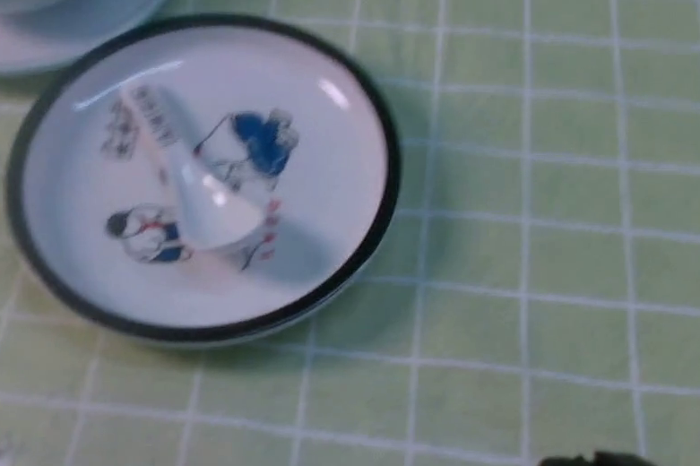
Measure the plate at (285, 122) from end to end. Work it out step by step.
True span: about 18.6 cm
Opposite edges: (7, 179), (399, 179)
Apparent span = 399 - 7 = 392 px
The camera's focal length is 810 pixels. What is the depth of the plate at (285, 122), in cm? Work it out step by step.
Depth = focal length * true span / apparent span = 810 * 18.6 / 392 = 38.4 cm
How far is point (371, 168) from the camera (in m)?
0.391
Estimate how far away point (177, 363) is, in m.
0.362
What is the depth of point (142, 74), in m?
0.430
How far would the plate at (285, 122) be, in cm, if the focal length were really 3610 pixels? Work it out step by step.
Depth = focal length * true span / apparent span = 3610 * 18.6 / 392 = 171.3 cm
